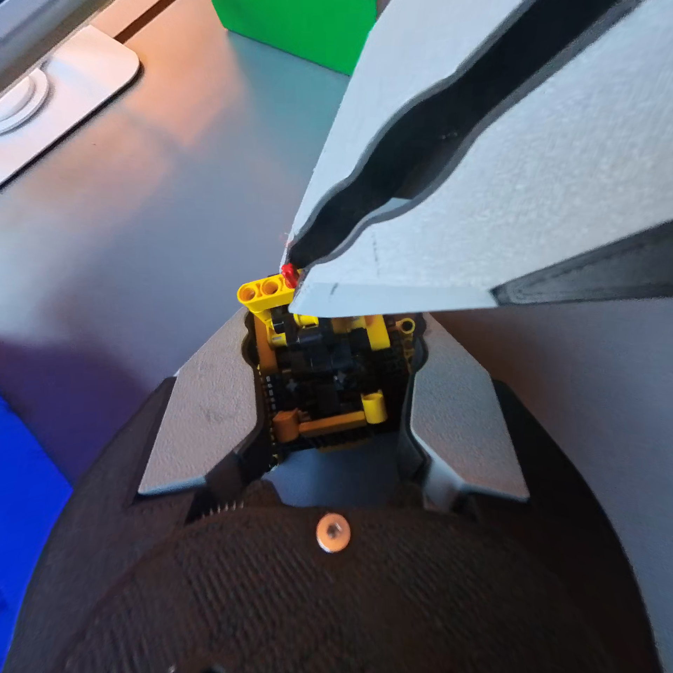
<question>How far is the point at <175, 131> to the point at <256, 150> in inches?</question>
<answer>~3.1 inches</answer>
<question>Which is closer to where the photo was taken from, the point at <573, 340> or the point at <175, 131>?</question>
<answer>the point at <573, 340></answer>
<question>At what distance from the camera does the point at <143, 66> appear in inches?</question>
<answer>~10.3 inches</answer>
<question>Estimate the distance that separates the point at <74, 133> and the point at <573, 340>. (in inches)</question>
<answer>~16.0 inches</answer>
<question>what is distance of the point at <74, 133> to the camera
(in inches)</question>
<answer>~9.7 inches</answer>
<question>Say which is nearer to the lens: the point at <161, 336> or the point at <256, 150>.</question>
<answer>the point at <161, 336></answer>
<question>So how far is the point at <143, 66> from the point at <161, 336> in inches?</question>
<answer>~10.7 inches</answer>
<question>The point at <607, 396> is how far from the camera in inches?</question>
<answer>~5.3 inches</answer>
